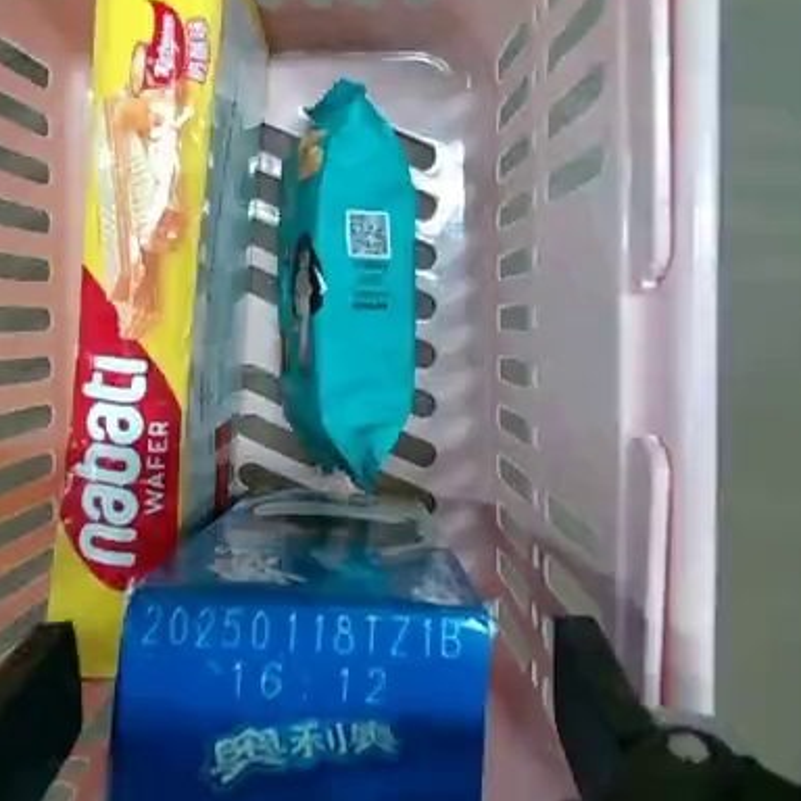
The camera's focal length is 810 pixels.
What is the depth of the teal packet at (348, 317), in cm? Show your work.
Actual size: about 12.1 cm
Edge pixels: (348, 82), (348, 474)
Apparent size = 474 - 82 = 392 px
Depth = focal length * actual size / apparent size = 810 * 12.1 / 392 = 25.0 cm
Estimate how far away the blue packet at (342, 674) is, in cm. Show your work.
Actual size: about 5.7 cm
Edge pixels: (122, 659), (486, 685)
Apparent size = sqrt((486 - 122)^2 + (685 - 659)^2) = 365 px
Depth = focal length * actual size / apparent size = 810 * 5.7 / 365 = 12.6 cm
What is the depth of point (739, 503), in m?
0.296
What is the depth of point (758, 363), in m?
0.295
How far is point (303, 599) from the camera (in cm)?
12.8
